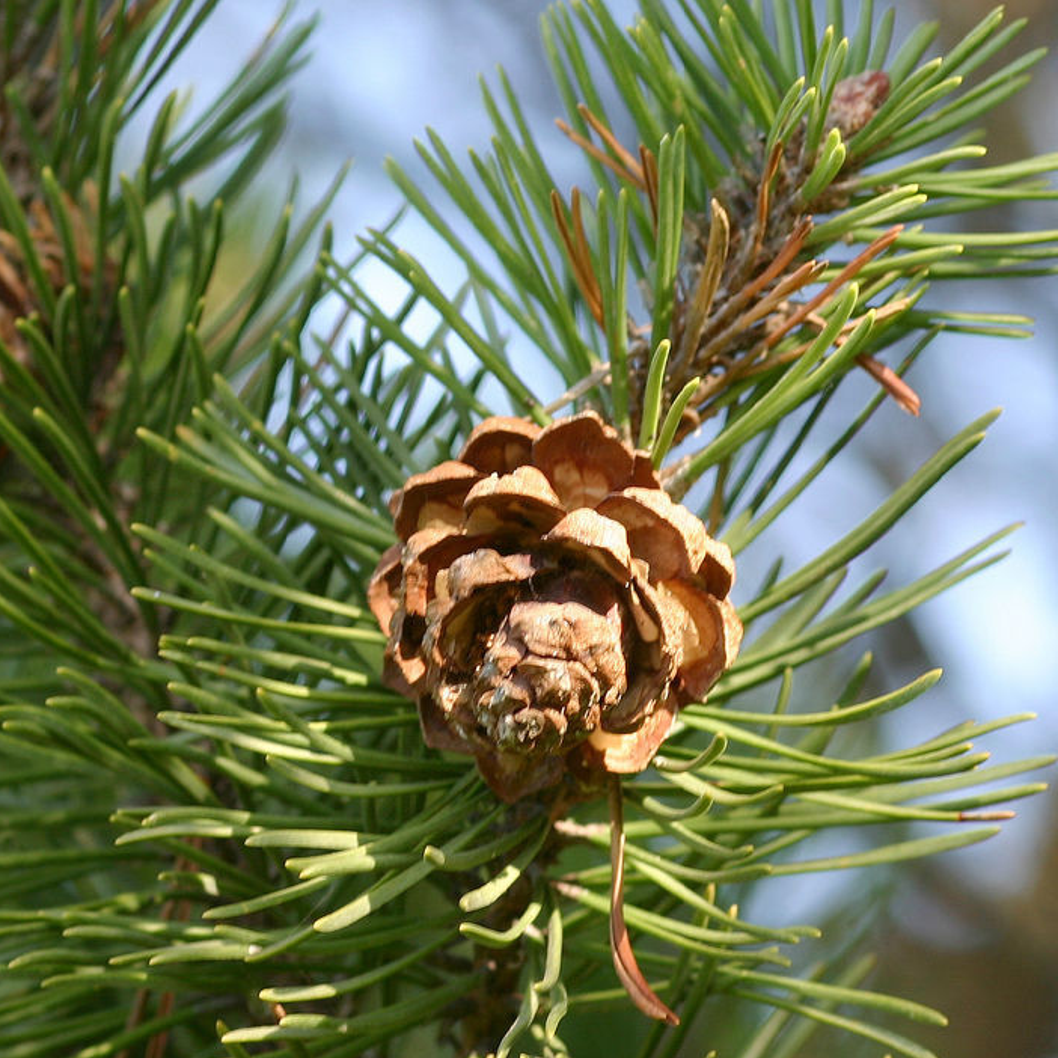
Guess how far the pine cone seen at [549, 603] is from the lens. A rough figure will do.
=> Around 249 millimetres.
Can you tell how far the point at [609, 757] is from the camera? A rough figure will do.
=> Around 251 millimetres.
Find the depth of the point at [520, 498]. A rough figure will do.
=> Estimated at 248 millimetres.
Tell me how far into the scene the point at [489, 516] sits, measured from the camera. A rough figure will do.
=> Looks like 254 millimetres.
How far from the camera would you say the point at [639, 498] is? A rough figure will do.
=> Close to 247 millimetres.
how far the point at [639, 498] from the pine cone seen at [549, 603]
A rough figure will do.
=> It comes to 15 millimetres.
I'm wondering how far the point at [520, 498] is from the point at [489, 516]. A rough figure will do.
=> approx 7 millimetres
